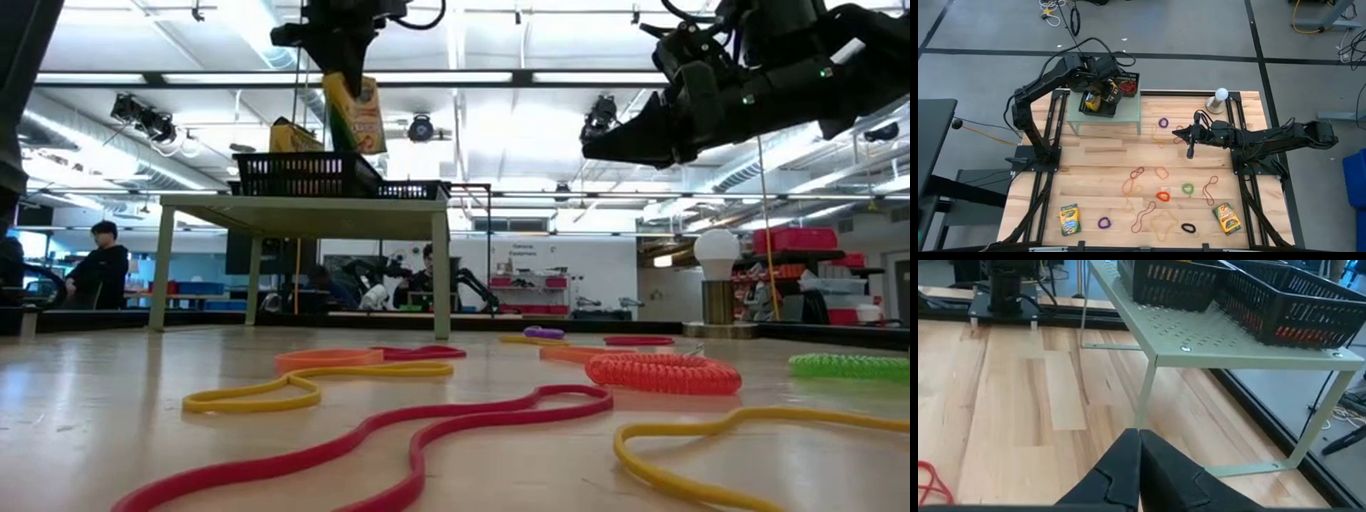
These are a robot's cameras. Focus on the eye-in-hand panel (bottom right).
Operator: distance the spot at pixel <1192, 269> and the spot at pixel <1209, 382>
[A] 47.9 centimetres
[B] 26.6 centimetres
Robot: [B] 26.6 centimetres
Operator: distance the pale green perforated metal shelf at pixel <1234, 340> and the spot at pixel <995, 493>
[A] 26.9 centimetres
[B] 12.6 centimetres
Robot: [A] 26.9 centimetres
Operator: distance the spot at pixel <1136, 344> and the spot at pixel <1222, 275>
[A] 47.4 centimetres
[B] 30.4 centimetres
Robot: [B] 30.4 centimetres
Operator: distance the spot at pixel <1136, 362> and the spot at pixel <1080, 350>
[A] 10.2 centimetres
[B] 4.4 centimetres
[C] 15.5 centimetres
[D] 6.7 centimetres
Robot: [A] 10.2 centimetres
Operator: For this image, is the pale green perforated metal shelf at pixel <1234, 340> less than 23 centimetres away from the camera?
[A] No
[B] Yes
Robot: [A] No
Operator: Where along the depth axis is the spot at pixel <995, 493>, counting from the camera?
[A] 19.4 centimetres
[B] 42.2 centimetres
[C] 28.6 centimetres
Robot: [C] 28.6 centimetres
